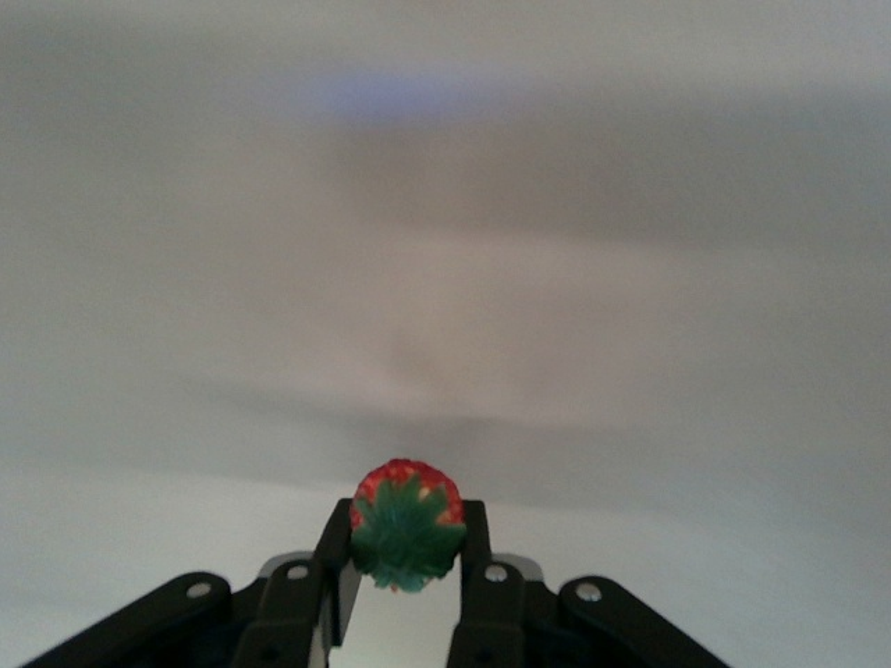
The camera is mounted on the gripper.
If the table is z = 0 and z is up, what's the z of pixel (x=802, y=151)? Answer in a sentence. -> It's 0.000 m up.
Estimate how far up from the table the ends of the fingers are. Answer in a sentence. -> I'd estimate 0.029 m.
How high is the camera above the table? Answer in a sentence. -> It's 0.140 m up.
